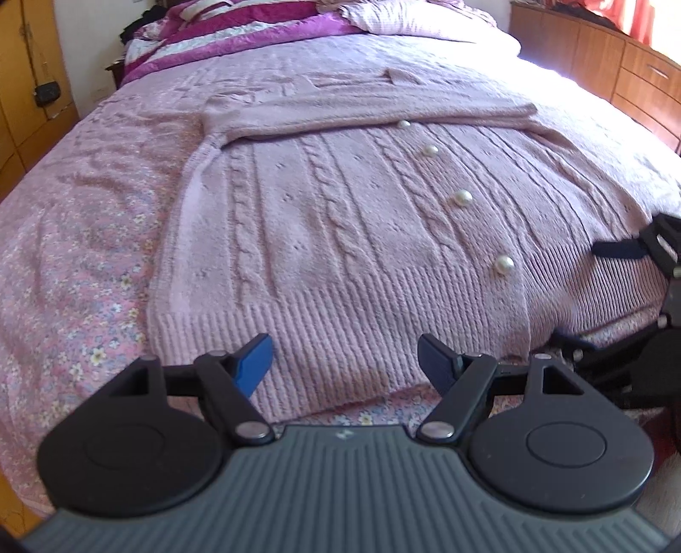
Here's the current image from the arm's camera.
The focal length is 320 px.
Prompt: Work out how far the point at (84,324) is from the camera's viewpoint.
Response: ~152 mm

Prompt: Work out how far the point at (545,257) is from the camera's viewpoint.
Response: ~192 mm

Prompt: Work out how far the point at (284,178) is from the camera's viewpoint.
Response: ~256 mm

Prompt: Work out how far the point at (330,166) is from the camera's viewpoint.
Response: ~268 mm

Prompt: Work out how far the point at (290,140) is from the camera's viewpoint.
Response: ~312 mm

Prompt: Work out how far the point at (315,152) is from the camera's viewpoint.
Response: ~287 mm

